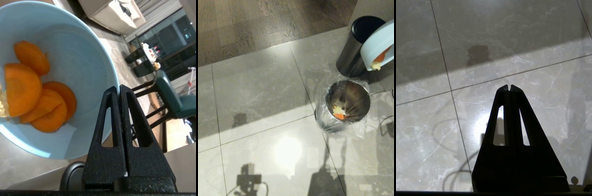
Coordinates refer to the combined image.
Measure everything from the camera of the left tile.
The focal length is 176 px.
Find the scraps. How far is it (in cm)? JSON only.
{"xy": [35, 89], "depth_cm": 14.2}
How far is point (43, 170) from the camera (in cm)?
82.2
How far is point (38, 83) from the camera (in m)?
0.145
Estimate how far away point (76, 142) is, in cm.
15.4
